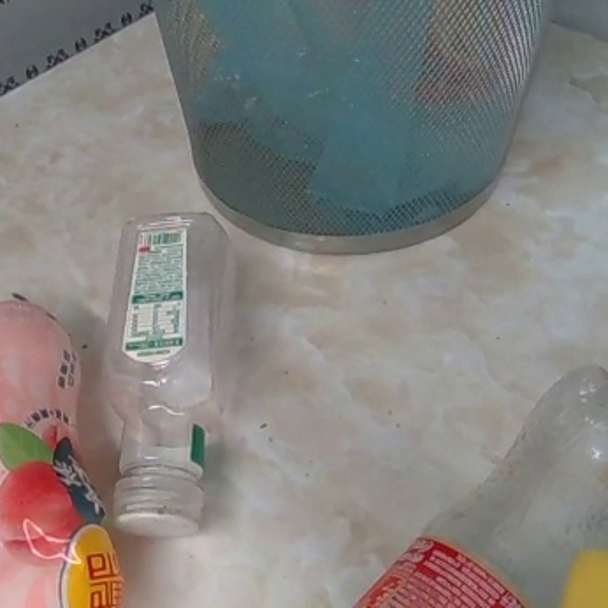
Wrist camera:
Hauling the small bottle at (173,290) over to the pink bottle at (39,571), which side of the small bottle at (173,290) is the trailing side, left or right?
right
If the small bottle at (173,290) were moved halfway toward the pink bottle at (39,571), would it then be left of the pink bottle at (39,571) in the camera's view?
no
